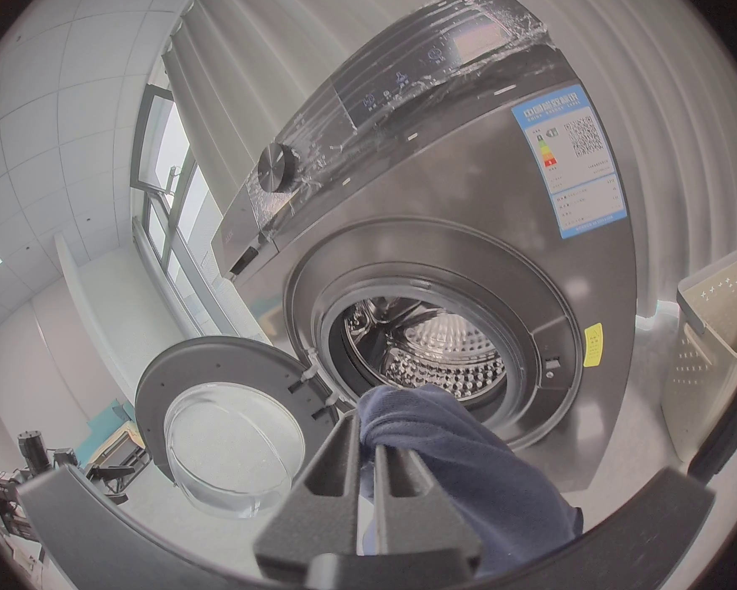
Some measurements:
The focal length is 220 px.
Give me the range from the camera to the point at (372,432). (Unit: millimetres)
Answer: ~73 millimetres
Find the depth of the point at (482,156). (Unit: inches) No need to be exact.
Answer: ~6 inches
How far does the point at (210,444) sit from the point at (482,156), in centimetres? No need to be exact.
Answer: ~61 centimetres
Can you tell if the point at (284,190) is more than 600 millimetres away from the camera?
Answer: no
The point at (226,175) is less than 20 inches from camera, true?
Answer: no
